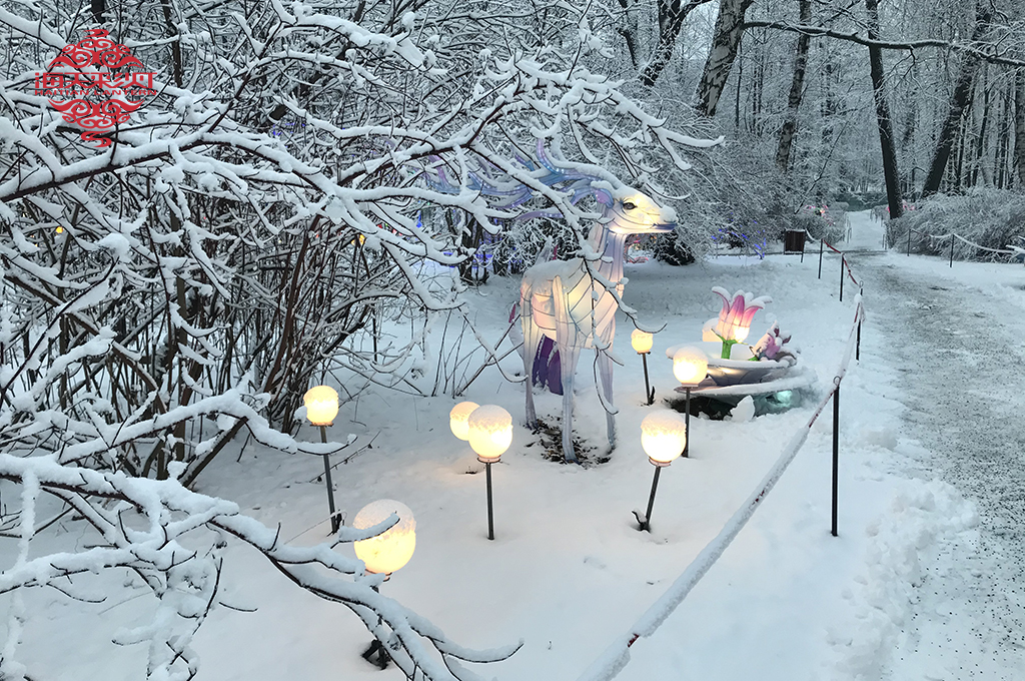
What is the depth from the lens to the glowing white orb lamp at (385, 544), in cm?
263.5
